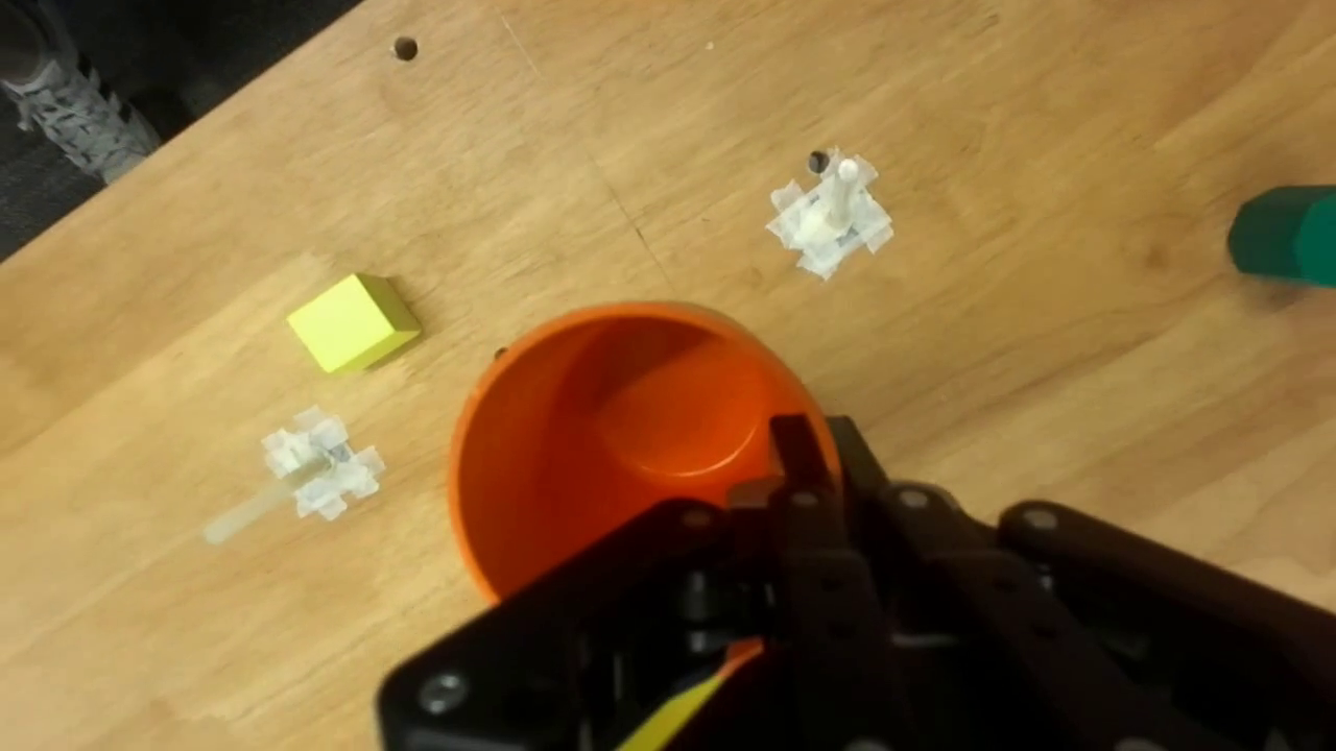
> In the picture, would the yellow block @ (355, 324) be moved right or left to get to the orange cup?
Right.
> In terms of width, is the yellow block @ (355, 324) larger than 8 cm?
Nope.
